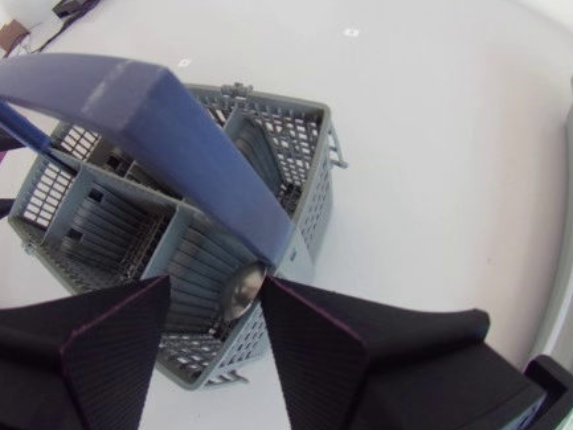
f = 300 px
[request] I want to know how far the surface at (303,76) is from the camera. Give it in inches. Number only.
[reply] 12.3
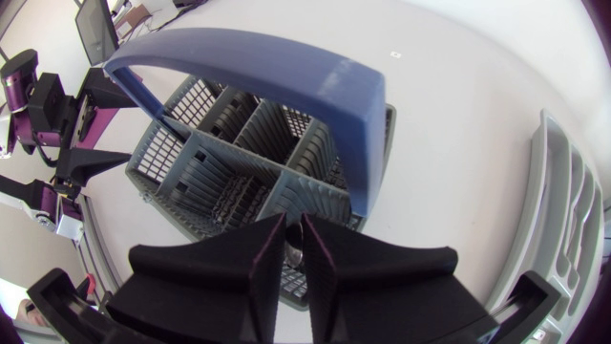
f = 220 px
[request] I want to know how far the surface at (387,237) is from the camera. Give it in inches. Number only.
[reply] 8.4
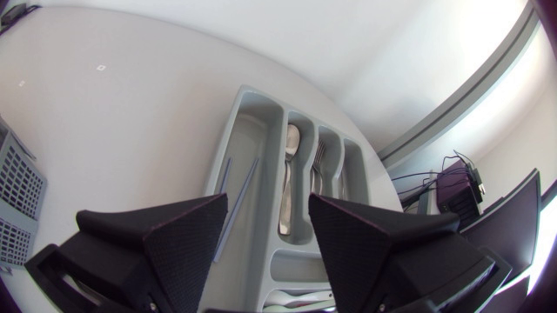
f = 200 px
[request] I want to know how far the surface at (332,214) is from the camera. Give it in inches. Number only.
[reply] 3.3
